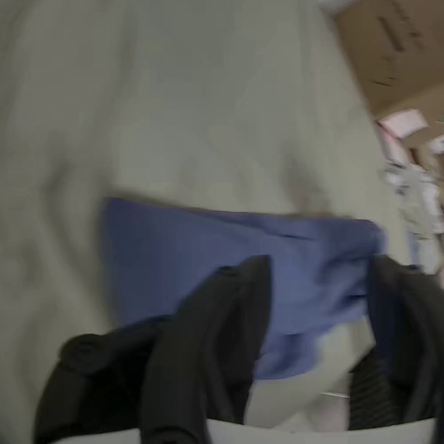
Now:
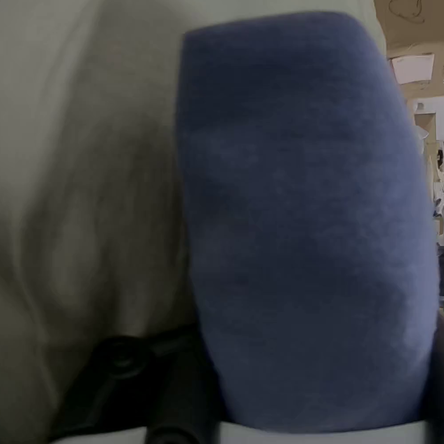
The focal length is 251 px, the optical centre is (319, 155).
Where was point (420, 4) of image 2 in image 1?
[392, 67]
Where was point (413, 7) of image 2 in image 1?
[387, 71]
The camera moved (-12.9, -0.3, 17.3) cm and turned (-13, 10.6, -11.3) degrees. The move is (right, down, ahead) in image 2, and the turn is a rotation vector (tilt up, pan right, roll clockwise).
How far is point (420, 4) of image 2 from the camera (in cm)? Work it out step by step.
In image 1: (392, 67)
Lens distortion: too large to triangulate
Depth by eye ≈ 67.8 cm
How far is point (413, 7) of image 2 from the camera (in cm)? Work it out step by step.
In image 1: (387, 71)
Lens distortion: too large to triangulate
Depth by eye ≈ 68.8 cm
